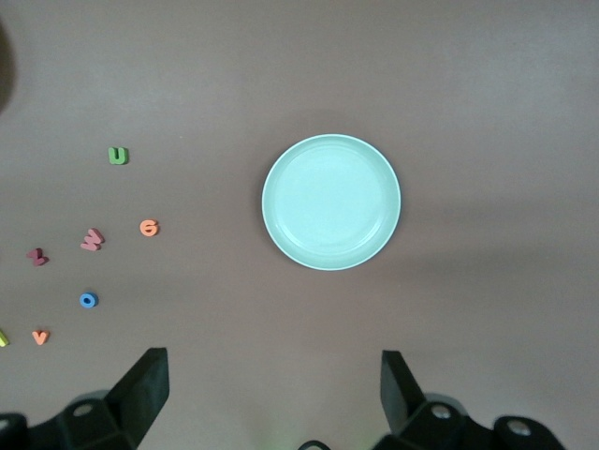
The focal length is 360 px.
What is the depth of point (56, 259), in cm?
57.7
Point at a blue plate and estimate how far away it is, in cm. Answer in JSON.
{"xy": [331, 197], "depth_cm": 53.7}
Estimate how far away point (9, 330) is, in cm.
61.0
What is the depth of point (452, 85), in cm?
49.9
